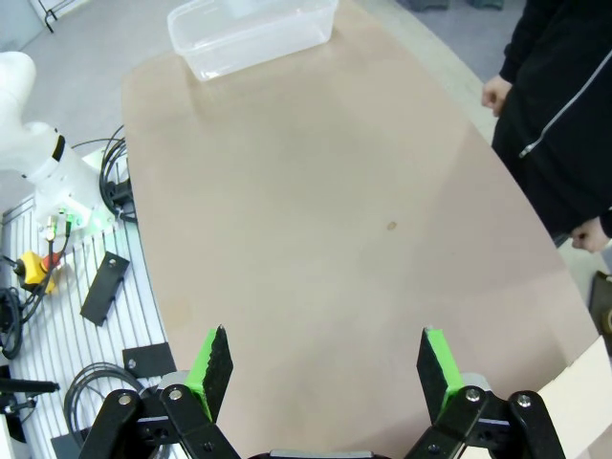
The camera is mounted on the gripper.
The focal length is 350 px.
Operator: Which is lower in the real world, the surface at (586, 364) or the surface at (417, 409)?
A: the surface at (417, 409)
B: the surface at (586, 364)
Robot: A
